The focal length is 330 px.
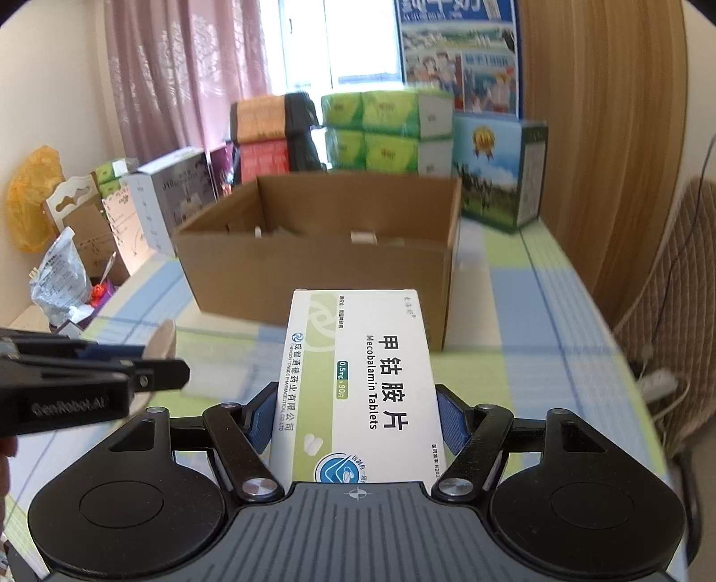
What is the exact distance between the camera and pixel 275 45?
3.718 ft

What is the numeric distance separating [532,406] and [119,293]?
25.90 inches

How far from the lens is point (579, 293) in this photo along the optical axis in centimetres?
40.4

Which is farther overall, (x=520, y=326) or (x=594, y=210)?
(x=594, y=210)

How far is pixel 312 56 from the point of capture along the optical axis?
1.27 meters

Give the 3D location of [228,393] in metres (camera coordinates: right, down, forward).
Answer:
(-0.136, 0.088, 0.327)

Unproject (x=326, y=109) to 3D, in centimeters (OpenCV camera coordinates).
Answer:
(-6.3, -39.9, 58.1)

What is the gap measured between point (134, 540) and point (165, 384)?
0.462 feet

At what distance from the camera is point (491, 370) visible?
0.33 metres

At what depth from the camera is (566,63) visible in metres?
0.44

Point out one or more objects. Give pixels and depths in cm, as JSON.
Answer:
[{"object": "spoon", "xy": [164, 338], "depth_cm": 18.2}]

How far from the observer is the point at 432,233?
1.590 ft

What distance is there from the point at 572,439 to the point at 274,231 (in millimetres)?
561

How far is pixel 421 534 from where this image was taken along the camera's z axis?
0.05 metres

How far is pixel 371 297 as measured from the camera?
0.16m

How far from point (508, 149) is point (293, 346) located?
0.50 meters

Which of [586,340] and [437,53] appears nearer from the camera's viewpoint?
[586,340]

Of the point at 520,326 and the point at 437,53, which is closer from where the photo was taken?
the point at 520,326
